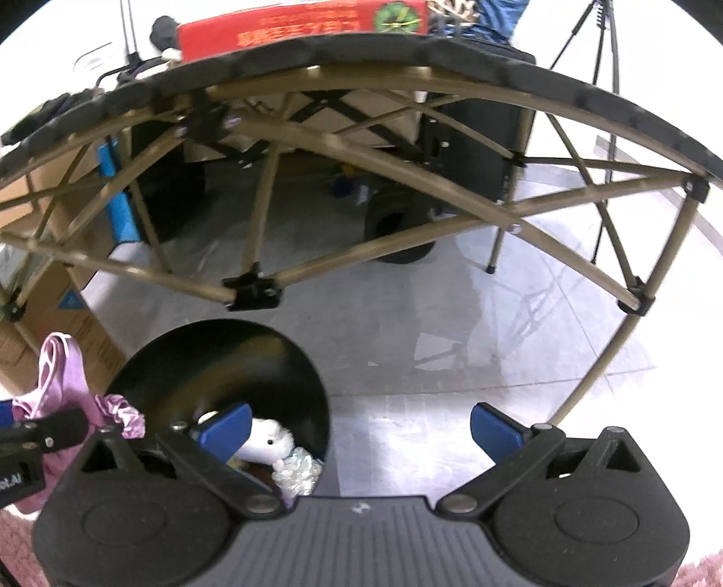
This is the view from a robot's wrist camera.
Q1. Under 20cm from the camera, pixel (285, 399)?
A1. No

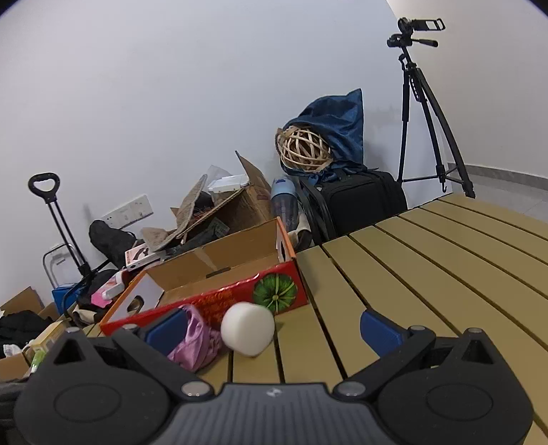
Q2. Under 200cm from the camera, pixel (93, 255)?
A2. Yes

